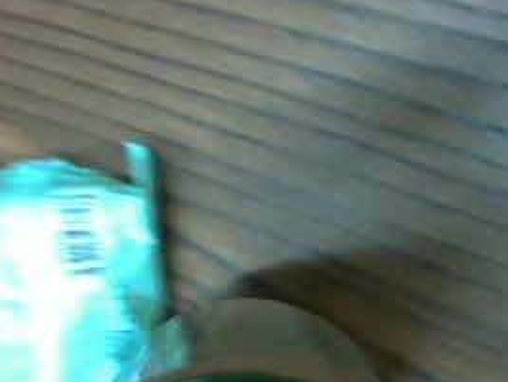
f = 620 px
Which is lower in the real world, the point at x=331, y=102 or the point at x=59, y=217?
The point at x=331, y=102.
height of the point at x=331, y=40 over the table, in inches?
About 0.0 in.
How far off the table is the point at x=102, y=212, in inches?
About 0.8 in.
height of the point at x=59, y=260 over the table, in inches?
About 0.8 in.
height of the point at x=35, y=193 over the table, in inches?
About 0.7 in.
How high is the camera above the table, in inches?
About 6.5 in.
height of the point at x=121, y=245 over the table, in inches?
About 0.8 in.
